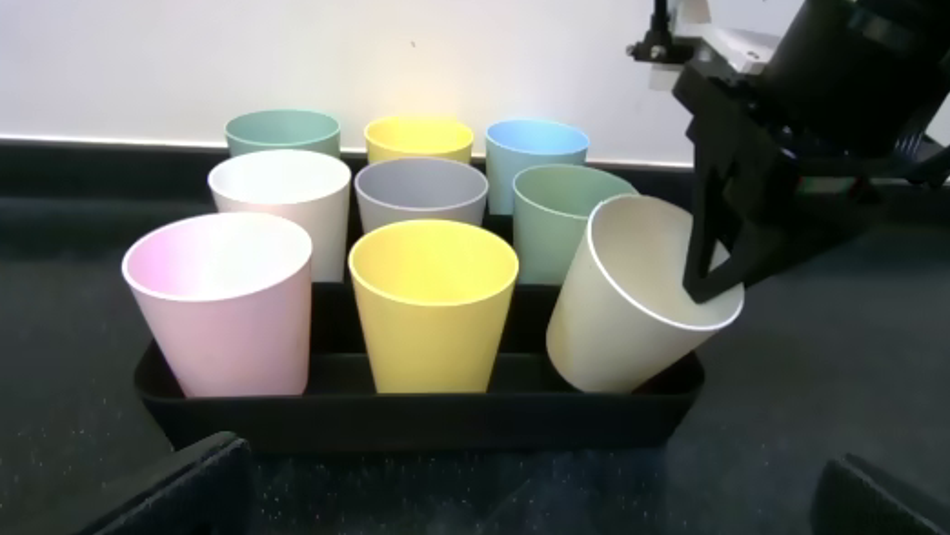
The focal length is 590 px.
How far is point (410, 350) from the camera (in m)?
0.258
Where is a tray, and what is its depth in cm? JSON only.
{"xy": [534, 413], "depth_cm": 27.2}
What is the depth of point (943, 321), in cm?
42.2
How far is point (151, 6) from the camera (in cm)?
40.1
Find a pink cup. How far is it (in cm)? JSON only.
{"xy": [213, 270], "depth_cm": 28.3}
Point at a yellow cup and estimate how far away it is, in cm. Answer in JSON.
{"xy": [432, 268], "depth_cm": 30.2}
